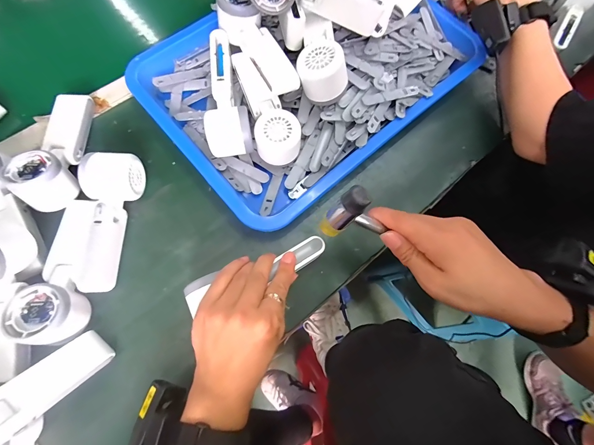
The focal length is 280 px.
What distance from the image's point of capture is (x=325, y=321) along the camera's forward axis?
0.58 metres

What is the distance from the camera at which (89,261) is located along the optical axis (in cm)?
31.0

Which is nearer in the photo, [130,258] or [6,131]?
[130,258]

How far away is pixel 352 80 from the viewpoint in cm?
37.9

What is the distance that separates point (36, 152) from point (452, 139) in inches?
22.13

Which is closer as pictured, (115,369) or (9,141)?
(115,369)

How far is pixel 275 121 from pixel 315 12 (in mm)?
155

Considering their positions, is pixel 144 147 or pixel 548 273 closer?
pixel 548 273

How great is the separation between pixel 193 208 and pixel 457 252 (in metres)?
0.31

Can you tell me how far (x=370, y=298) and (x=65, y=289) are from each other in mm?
961

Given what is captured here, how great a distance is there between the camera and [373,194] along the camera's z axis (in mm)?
395

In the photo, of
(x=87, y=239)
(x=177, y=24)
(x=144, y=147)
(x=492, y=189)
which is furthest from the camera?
(x=177, y=24)

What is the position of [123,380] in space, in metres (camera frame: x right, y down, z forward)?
(-0.200, 0.183, 0.318)

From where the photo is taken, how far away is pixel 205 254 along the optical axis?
0.36 m

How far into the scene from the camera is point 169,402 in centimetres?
25.6

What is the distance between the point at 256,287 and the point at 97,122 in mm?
341

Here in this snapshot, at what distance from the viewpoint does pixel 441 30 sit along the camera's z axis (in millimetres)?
464

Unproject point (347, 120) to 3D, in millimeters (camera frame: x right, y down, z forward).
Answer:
(67, -135, 372)

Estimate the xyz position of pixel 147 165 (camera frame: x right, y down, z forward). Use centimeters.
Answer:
(-20.9, -7.9, 38.7)

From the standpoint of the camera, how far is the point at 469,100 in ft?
1.52

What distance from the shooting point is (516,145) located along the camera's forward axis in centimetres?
38.8

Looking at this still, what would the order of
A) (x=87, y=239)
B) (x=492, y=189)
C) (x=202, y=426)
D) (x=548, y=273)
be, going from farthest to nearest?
(x=492, y=189), (x=87, y=239), (x=548, y=273), (x=202, y=426)

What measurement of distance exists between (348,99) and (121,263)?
36.1 cm
